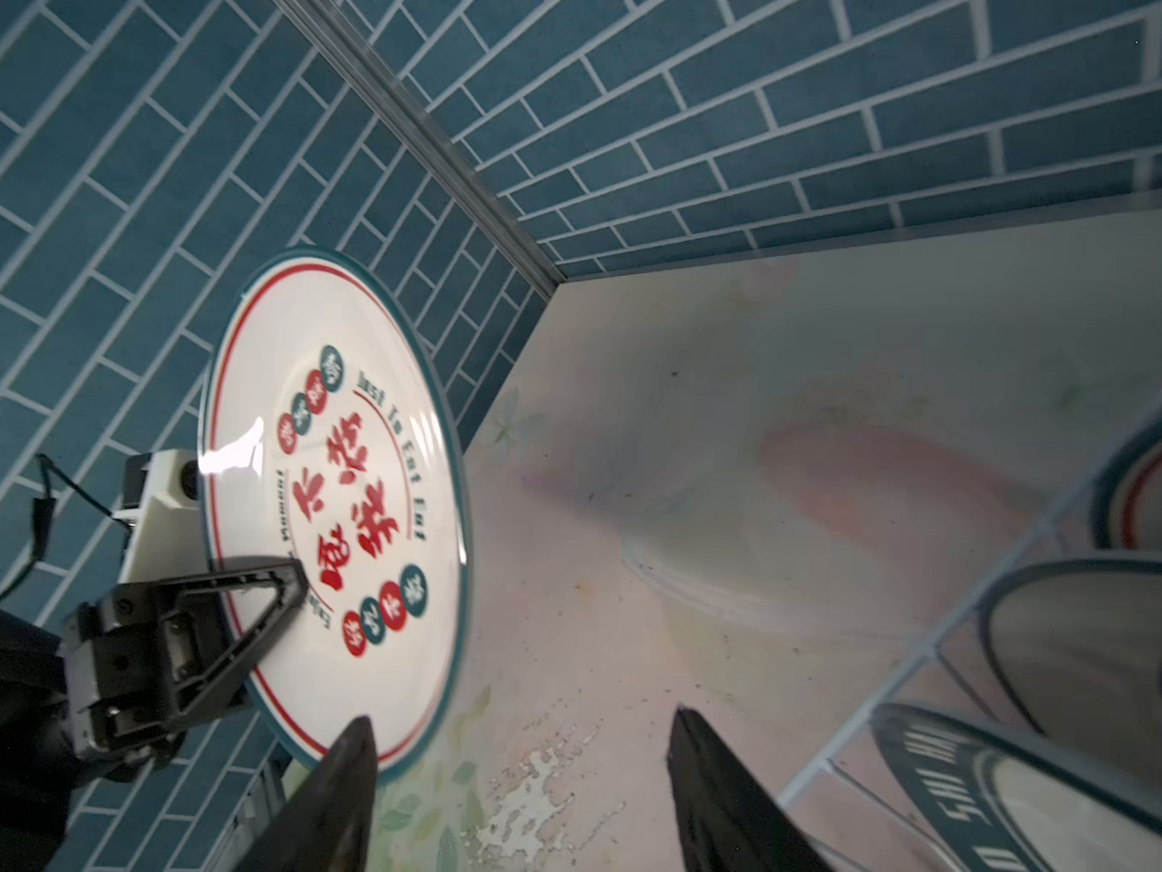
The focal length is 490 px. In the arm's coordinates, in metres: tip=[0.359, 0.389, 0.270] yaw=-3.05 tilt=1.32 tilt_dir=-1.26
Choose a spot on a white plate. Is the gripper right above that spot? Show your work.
White plate: pixel (327, 440)
Going straight down, the gripper lands at: (865, 868)
Error right in the image ≈ -0.079 m
Error up in the image ≈ 0.114 m
Image right, in the arm's axes = (cos(yaw), sin(yaw)) = (cos(-3.05), sin(-3.05)) = (-0.996, -0.091)
Image up, in the arm's axes = (-sin(yaw), cos(yaw)) = (0.091, -0.996)
Move = error right × image right + error up × image up = -0.079 × (-0.996, -0.091) + 0.114 × (0.091, -0.996) = (0.089, -0.106) m
Target = tip + move = (0.359, 0.389) + (0.089, -0.106) = (0.448, 0.283) m
Length of the move = √(0.089² + (-0.106)²) = 0.138 m
Lined up (within 0.02 m)? 0.138 ≥ 0.02, so no
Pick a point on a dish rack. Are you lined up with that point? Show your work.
Dish rack: pixel (846, 788)
Going straight down, the gripper lands at: (865, 868)
Error right in the image ≈ 0.005 m (as if seen from straight overhead; perspective puts the point's pixel left of the landing spot)
Error up in the image ≈ 0.031 m
Image right, in the arm's axes = (cos(yaw), sin(yaw)) = (cos(-3.05), sin(-3.05)) = (-0.996, -0.091)
Image up, in the arm's axes = (-sin(yaw), cos(yaw)) = (0.091, -0.996)
Move = error right × image right + error up × image up = 0.005 × (-0.996, -0.091) + 0.031 × (0.091, -0.996) = (-0.002, -0.031) m
Target = tip + move = (0.359, 0.389) + (-0.002, -0.031) = (0.357, 0.358) m
Length of the move = √((-0.002)² + (-0.031)²) = 0.031 m
Lined up (within 0.02 m)? 0.031 ≥ 0.02, so no
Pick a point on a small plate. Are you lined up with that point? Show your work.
Small plate: pixel (1025, 806)
Going straight down, the gripper lands at: (865, 868)
Error right in the image ≈ 0.070 m
Error up in the image ≈ 0.003 m
Image right, in the arm's axes = (cos(yaw), sin(yaw)) = (cos(-3.05), sin(-3.05)) = (-0.996, -0.091)
Image up, in the arm's axes = (-sin(yaw), cos(yaw)) = (0.091, -0.996)
Move = error right × image right + error up × image up = 0.070 × (-0.996, -0.091) + 0.003 × (0.091, -0.996) = (-0.069, -0.009) m
Target = tip + move = (0.359, 0.389) + (-0.069, -0.009) = (0.290, 0.380) m
Length of the move = √((-0.069)² + (-0.009)²) = 0.070 m
Lined up (within 0.02 m)? 0.070 ≥ 0.02, so no
